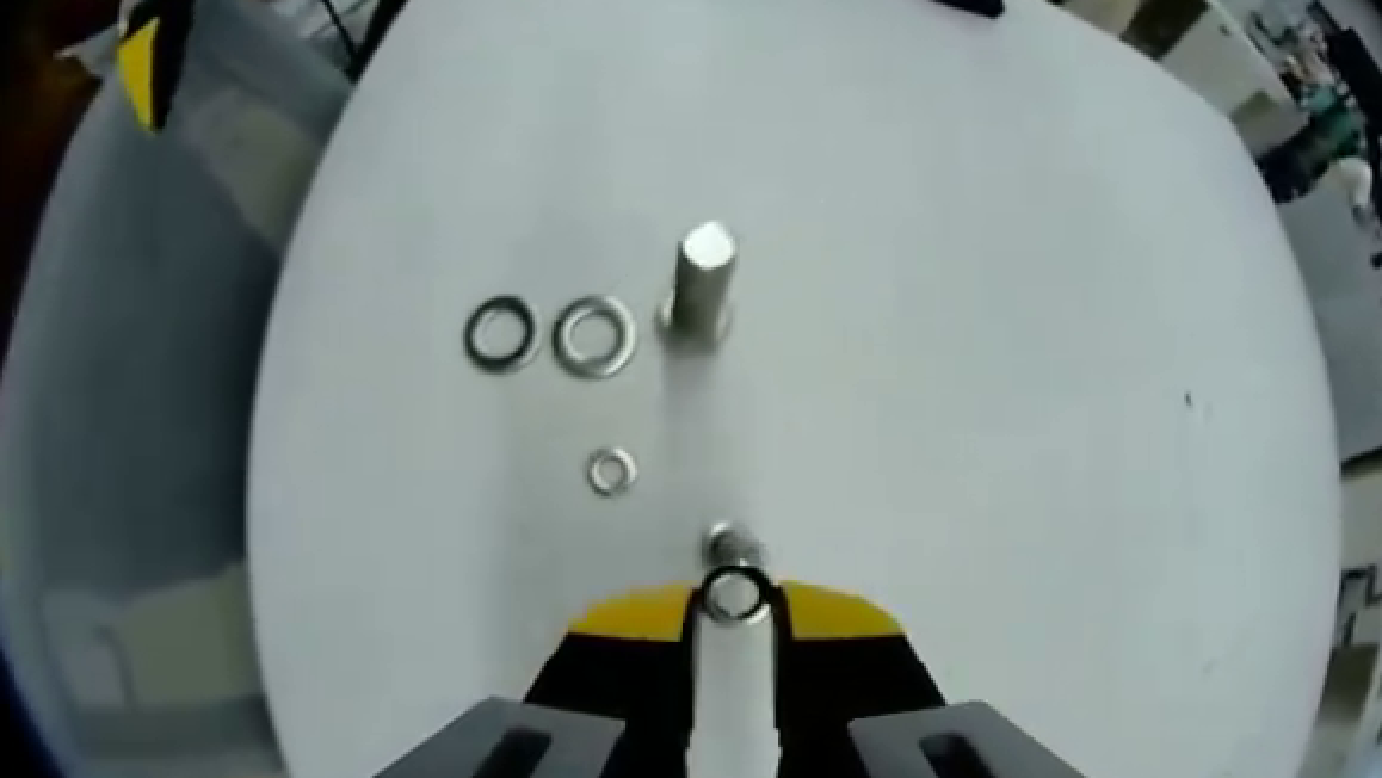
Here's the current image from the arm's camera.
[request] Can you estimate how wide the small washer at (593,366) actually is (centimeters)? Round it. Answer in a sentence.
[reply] Measured across, the small washer at (593,366) comes to 4 cm.
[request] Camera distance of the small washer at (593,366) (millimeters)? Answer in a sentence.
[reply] Seen from the camera, the small washer at (593,366) lies at a depth of 206 mm.
